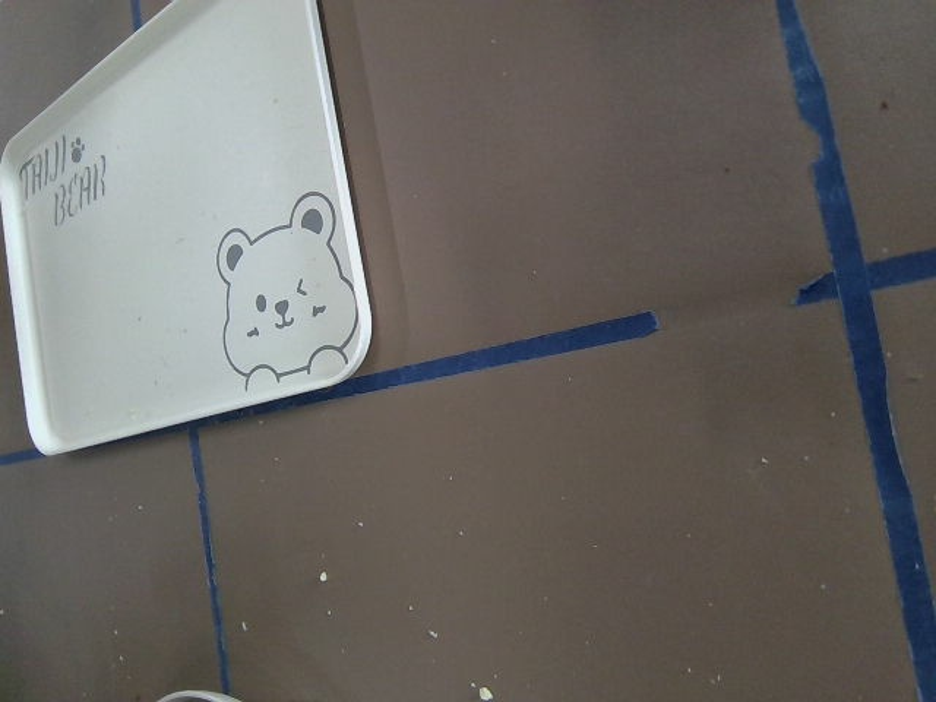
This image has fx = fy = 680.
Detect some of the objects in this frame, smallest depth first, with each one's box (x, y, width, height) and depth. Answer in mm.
blue tape strip: [796, 249, 140, 57]; 232 mm
blue tape strip: [777, 0, 159, 702]; 241 mm
blue tape strip: [193, 312, 467, 114]; 288 mm
white bear tray: [0, 0, 371, 453]; 456 mm

